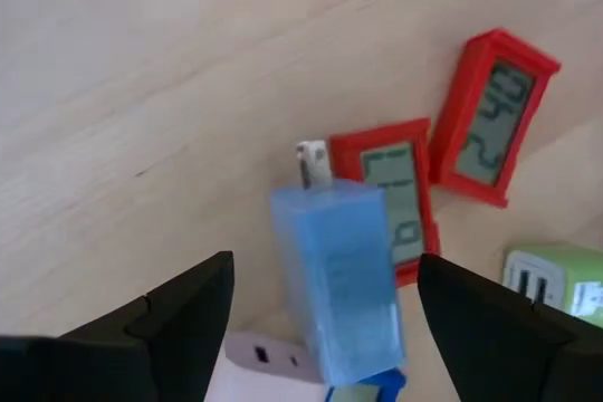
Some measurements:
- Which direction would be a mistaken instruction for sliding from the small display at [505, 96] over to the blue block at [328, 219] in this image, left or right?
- Right.
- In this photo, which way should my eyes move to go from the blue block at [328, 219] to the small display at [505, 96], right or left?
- Right.
